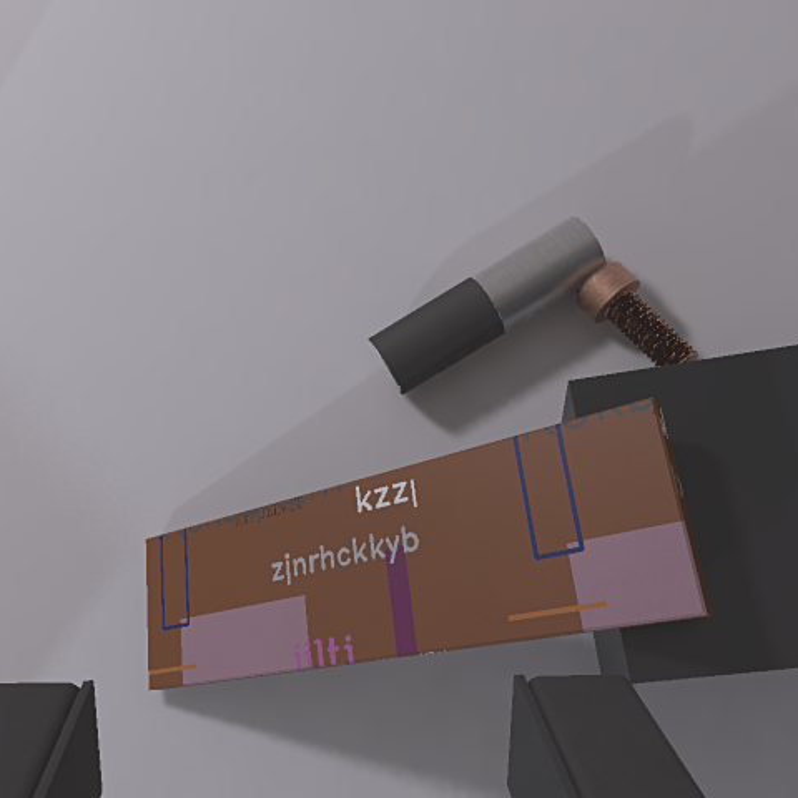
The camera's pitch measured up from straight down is 20°.
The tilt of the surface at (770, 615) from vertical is 90°.
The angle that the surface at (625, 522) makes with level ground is 25°.
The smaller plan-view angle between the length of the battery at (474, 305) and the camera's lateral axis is 31°.
